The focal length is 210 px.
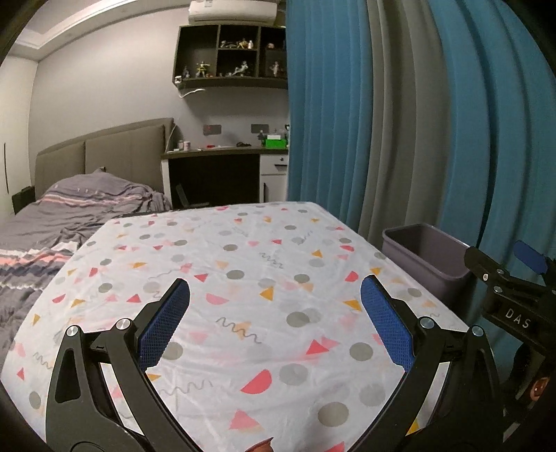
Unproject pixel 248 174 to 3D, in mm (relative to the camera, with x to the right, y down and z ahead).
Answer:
(-201, -368, 1586)

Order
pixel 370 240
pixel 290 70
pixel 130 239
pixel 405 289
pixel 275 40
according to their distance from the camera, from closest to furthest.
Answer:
pixel 405 289 < pixel 130 239 < pixel 370 240 < pixel 290 70 < pixel 275 40

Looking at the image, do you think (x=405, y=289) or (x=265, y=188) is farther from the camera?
(x=265, y=188)

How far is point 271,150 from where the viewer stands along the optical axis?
1.47 metres

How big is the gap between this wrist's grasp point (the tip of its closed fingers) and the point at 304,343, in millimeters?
161

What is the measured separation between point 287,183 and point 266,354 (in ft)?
4.60

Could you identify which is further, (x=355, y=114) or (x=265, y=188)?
(x=265, y=188)

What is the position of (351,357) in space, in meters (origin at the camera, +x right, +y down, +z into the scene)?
(0.092, 0.164, 0.206)

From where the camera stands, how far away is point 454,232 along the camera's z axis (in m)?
0.43

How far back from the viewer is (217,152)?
4.591ft

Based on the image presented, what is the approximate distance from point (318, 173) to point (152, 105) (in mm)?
1668

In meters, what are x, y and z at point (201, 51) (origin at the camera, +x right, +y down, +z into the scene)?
(-0.678, -1.566, 1.378)

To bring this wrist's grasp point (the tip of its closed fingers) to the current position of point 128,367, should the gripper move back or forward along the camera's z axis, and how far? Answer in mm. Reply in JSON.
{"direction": "back", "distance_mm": 89}

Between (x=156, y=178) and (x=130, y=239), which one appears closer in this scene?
(x=130, y=239)

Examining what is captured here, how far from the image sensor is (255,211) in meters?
0.70

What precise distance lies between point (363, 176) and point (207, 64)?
171.3 centimetres

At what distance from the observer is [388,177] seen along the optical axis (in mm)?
582

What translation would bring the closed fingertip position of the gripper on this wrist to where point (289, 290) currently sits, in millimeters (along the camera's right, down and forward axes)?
(25, 77, 202)

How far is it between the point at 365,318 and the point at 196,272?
299mm

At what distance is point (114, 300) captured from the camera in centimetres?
26.3

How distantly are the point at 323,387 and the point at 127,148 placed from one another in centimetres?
198.2

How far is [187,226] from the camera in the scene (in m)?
0.56

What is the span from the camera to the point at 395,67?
17.27 inches

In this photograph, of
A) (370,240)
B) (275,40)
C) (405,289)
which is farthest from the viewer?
(275,40)

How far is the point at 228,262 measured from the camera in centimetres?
40.5

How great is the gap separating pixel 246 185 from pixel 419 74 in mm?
1408

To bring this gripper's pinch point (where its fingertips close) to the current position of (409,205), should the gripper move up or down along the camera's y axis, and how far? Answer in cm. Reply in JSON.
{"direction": "up", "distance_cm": 8.4}
